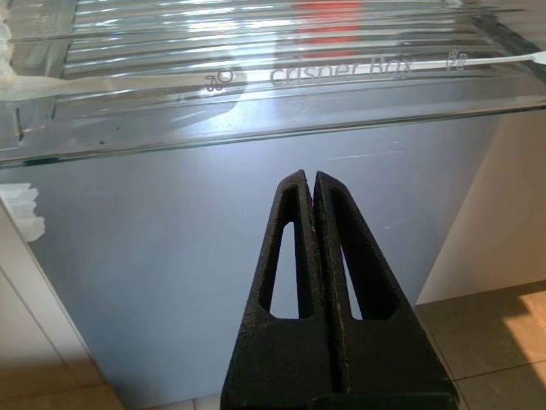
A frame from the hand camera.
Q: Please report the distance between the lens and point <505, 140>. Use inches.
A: Its depth is about 24.4 inches.
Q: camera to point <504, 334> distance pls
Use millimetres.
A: It's roughly 1092 millimetres from the lens.
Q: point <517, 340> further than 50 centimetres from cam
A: Yes.
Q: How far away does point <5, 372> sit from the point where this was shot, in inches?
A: Point <5, 372> sits about 35.2 inches away.
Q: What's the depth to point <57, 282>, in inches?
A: Maybe 23.9 inches.
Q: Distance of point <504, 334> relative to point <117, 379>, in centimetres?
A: It's about 91.5 centimetres.
